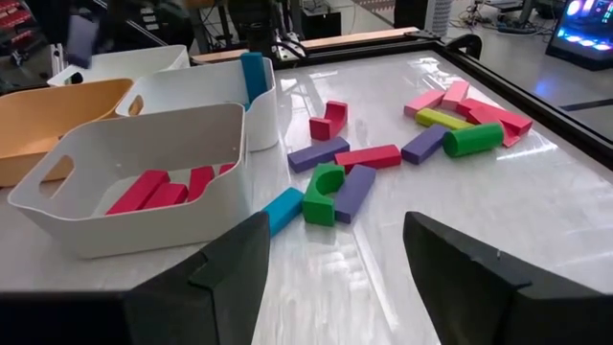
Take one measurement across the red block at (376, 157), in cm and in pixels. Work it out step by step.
Real size: about 7.4 cm
Opposite edges: (337, 164), (400, 154)
Apparent size = sqrt((400 - 337)^2 + (164 - 154)^2) = 64 px
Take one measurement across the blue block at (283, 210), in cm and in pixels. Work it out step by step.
Real size: about 2.7 cm
Opposite edges: (275, 200), (291, 220)
Apparent size = sqrt((291 - 275)^2 + (220 - 200)^2) = 26 px
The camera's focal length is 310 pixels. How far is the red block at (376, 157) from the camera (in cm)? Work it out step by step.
Depth = focal length * real size / apparent size = 310 * 7.4 / 64 = 35.8 cm
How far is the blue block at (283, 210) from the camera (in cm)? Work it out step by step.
Depth = focal length * real size / apparent size = 310 * 2.7 / 26 = 32.2 cm
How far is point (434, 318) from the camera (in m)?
0.086
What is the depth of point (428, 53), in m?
0.653
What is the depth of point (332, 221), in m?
0.304
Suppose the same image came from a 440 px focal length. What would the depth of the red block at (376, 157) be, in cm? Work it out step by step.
Depth = focal length * real size / apparent size = 440 * 7.4 / 64 = 50.9 cm
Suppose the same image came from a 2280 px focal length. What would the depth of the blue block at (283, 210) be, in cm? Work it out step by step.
Depth = focal length * real size / apparent size = 2280 * 2.7 / 26 = 236.8 cm
